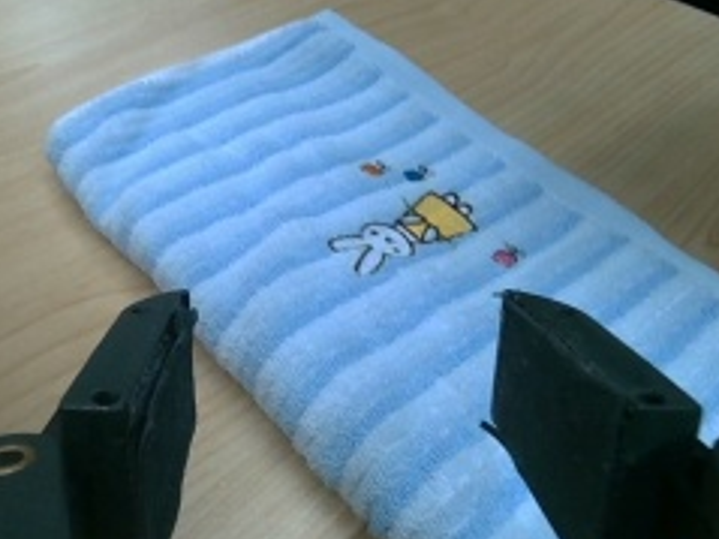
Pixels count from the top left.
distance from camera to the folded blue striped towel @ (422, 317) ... 8.0 inches
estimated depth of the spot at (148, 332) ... 3.4 inches
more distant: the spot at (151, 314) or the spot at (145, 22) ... The spot at (145, 22)
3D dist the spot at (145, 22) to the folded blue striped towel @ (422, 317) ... 9.5 inches
